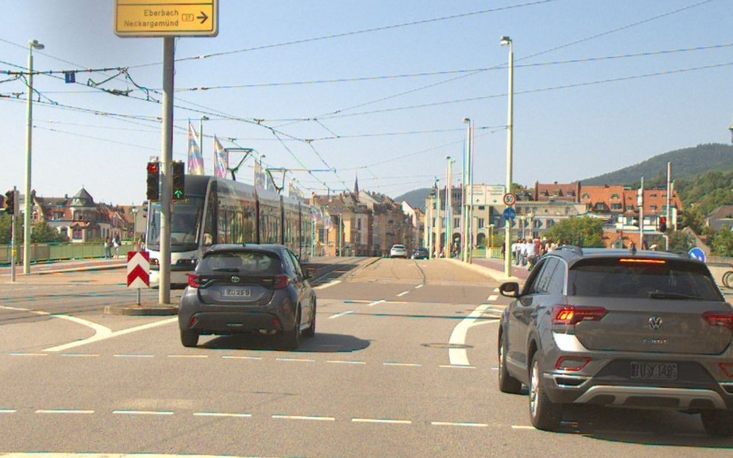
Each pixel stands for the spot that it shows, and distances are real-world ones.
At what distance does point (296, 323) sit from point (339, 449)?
768 centimetres

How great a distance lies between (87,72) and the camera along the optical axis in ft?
95.6

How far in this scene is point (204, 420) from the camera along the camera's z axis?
32.9 feet

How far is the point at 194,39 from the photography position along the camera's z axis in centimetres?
2586

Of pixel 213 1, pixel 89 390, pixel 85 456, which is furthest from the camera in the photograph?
pixel 213 1

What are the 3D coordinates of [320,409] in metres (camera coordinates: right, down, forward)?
(-0.43, 1.61, 10.85)

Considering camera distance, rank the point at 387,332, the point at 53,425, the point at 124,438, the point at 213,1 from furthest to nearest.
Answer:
the point at 213,1 → the point at 387,332 → the point at 53,425 → the point at 124,438

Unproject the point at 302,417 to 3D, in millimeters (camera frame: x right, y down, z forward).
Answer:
(-569, 1598, 10345)

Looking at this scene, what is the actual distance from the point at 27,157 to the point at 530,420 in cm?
4849

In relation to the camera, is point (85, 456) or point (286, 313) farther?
point (286, 313)

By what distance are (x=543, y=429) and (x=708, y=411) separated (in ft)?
4.49

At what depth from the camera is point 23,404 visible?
10785mm

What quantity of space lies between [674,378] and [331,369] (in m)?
5.74

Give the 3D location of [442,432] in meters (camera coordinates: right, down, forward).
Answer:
(0.62, 1.61, 9.71)

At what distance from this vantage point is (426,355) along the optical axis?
16715 mm

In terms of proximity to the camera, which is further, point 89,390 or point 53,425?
point 89,390

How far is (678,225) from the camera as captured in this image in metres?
45.4

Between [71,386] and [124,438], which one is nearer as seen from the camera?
[124,438]

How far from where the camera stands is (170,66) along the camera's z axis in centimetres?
2612

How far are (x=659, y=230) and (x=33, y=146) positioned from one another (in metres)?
29.5

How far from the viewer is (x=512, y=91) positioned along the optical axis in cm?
5509

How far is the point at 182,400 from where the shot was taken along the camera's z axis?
1117cm

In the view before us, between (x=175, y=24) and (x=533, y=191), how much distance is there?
103 feet
